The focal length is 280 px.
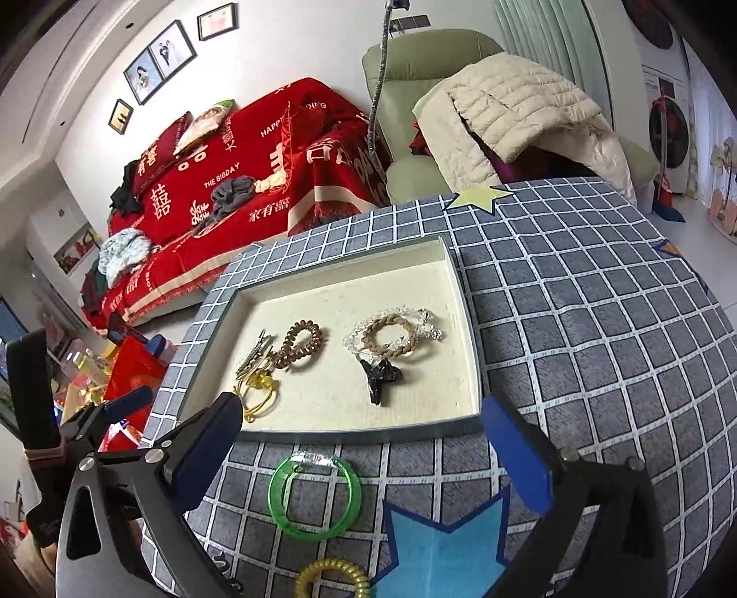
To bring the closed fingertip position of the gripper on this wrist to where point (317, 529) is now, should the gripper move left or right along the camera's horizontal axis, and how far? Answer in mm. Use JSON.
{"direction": "left", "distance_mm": 33}

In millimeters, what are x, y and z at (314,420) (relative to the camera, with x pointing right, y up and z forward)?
(-39, -91, 229)

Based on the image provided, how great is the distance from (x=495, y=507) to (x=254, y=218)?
1202 millimetres

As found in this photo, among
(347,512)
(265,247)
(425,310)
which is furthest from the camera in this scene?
(265,247)

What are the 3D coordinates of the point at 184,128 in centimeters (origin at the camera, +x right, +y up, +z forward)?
(-122.9, 130.0, 137.3)

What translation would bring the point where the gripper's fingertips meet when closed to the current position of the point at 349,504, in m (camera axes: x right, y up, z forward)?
(-0.009, -0.095, 0.034)

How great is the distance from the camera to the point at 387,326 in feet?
0.903

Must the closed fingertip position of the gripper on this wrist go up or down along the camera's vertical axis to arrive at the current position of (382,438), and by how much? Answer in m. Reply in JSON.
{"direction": "down", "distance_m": 0.050}

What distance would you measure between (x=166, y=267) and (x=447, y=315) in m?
1.589

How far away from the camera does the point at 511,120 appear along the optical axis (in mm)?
435

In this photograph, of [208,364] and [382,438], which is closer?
[382,438]

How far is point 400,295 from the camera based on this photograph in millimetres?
301

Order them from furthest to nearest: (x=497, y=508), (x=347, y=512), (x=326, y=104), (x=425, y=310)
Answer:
(x=326, y=104) > (x=425, y=310) > (x=347, y=512) > (x=497, y=508)

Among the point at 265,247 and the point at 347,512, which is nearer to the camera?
the point at 347,512

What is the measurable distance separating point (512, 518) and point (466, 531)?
0.100ft

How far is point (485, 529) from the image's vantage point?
127mm

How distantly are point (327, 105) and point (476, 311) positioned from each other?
4.931 ft

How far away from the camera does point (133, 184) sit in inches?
58.95

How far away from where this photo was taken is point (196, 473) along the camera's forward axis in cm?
6.7

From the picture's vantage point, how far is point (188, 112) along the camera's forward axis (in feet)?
4.494

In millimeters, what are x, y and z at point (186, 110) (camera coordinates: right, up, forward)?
(-1264, 1482, 1358)

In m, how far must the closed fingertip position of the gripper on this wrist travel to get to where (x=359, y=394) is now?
0.108

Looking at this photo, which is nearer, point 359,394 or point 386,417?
point 386,417

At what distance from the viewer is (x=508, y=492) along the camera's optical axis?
139 mm

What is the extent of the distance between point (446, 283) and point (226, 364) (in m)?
0.278

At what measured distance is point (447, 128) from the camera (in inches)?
23.06

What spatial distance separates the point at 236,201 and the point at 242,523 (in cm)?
140.2
